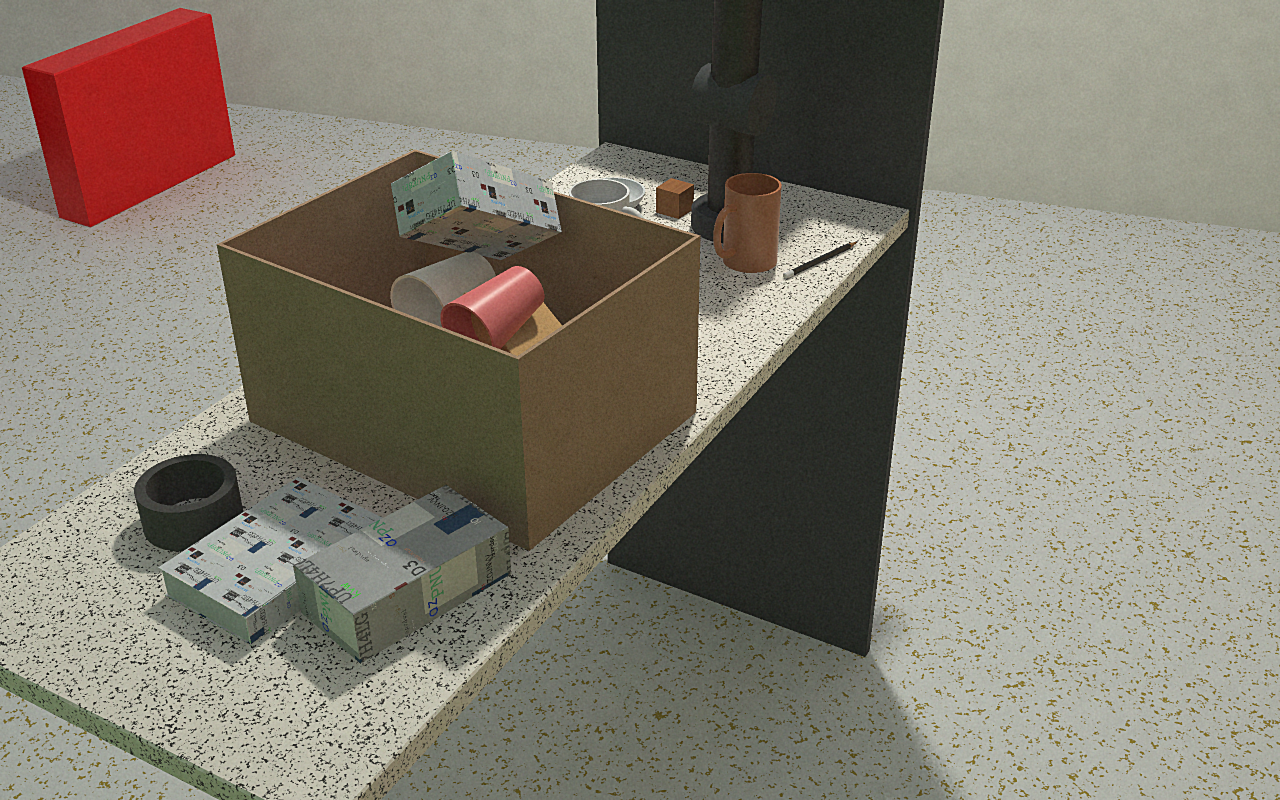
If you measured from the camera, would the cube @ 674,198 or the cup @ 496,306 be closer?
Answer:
cup
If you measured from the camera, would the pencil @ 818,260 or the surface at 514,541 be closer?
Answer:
surface at 514,541
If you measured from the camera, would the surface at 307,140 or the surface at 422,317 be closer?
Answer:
surface at 422,317
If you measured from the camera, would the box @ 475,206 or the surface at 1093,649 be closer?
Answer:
box @ 475,206
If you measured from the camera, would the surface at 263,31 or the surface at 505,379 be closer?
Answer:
surface at 505,379
